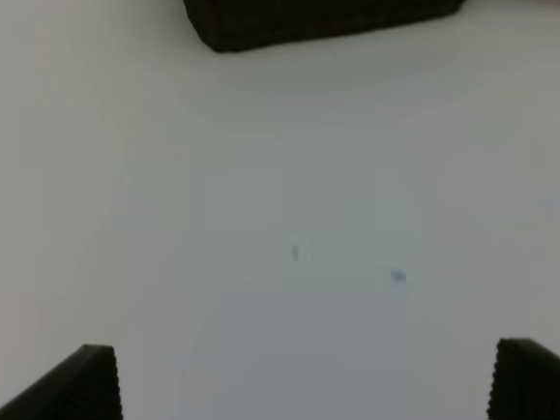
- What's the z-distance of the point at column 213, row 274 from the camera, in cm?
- around 39.9cm
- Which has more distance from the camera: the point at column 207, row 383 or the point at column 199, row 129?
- the point at column 199, row 129
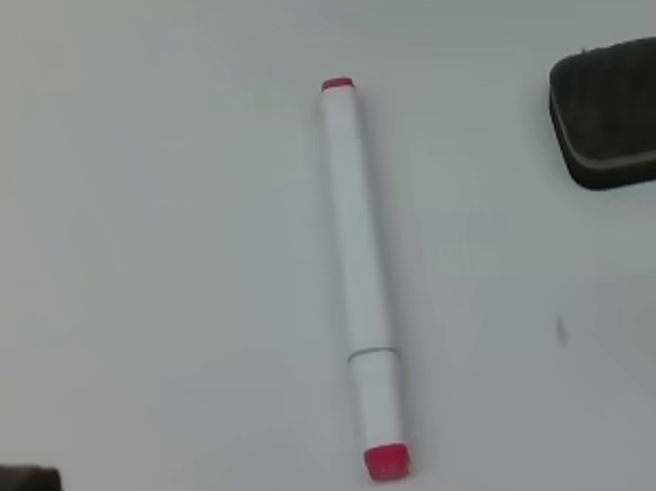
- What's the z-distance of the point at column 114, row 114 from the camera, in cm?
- around 49.3cm
